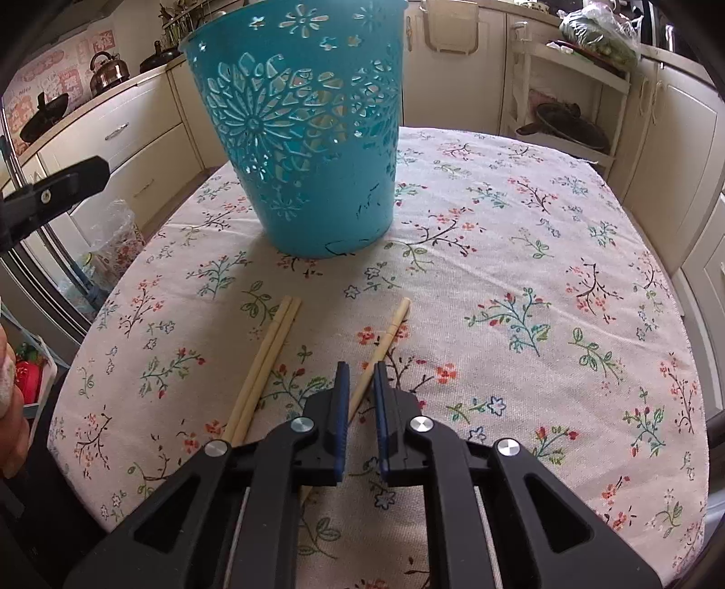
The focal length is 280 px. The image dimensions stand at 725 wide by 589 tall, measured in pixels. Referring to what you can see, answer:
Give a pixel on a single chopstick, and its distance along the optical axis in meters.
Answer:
(391, 326), 0.147 meters

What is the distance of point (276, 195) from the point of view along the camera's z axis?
144 mm

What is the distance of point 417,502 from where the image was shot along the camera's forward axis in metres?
0.091

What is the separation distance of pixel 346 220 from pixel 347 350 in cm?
7.7

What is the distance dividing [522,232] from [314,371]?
179mm

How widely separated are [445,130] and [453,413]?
36.3cm

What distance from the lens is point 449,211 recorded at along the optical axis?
0.673ft

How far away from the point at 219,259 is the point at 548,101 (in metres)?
1.055

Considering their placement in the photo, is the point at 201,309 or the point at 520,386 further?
the point at 201,309

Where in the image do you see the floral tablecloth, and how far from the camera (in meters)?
(543, 226), 0.188 meters

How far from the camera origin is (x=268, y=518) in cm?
4.4

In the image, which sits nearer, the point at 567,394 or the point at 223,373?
the point at 567,394

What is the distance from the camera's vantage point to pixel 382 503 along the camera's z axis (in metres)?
0.092

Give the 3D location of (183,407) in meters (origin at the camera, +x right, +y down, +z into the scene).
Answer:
(-0.099, 0.057, 0.123)

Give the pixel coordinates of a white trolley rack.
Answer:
[577, 65]

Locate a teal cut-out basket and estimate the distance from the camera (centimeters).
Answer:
(308, 158), 12.3 centimeters

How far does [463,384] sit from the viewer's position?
12.2 centimetres

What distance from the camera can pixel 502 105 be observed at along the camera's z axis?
0.715 metres

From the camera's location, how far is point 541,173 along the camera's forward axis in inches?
9.47

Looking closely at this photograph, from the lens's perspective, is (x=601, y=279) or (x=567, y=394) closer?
(x=567, y=394)

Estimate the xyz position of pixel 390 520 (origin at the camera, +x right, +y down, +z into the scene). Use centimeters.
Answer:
(1.1, 8.8, 8.7)
